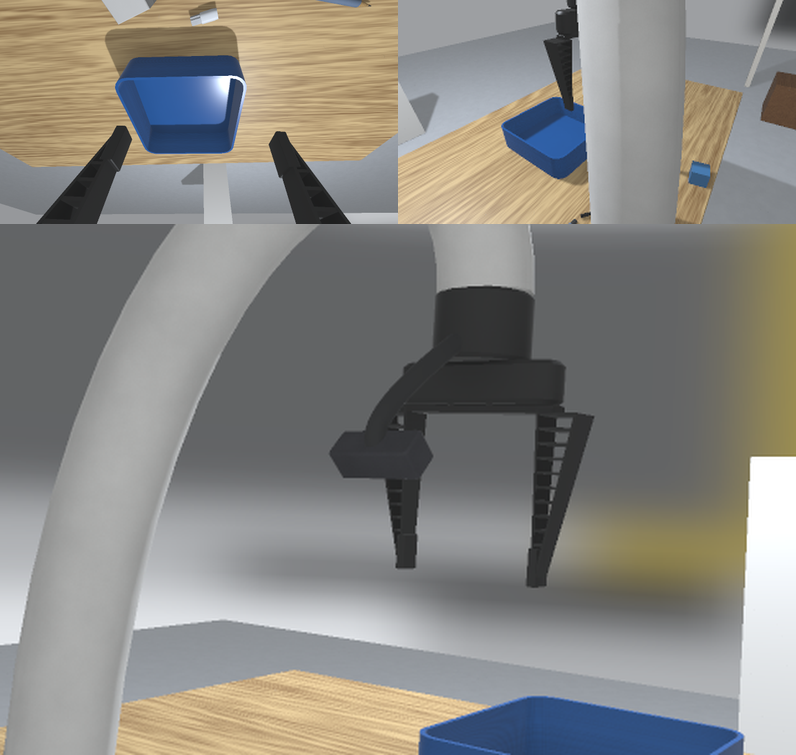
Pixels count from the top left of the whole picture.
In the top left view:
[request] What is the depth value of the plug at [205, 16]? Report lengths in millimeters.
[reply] It's about 234 mm away.
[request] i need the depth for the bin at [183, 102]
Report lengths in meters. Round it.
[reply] I'd estimate 0.37 m.
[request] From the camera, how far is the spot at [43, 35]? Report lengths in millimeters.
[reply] Depth: 267 mm.
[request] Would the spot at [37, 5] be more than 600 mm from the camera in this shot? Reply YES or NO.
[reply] NO
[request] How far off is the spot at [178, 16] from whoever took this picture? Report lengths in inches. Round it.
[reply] The camera is 10 in from the spot at [178, 16].
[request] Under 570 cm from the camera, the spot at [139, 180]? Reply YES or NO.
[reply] YES
